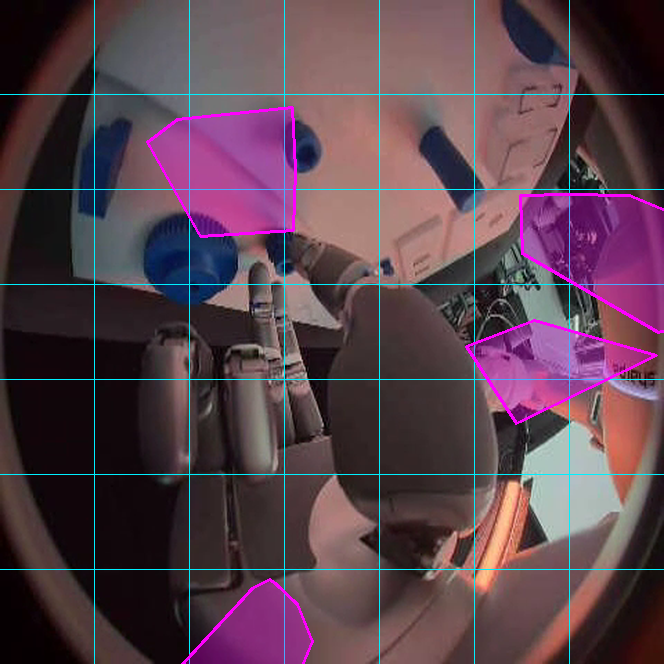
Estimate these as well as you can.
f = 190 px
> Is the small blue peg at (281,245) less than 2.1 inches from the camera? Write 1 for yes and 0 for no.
0
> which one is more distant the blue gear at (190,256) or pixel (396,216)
Pixel (396,216).
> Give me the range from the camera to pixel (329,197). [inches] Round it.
4 inches.
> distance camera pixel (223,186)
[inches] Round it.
3 inches.
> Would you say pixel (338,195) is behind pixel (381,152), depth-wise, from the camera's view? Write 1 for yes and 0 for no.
1
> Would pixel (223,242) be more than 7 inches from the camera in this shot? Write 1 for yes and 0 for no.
0
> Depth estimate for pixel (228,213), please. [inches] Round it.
4 inches.
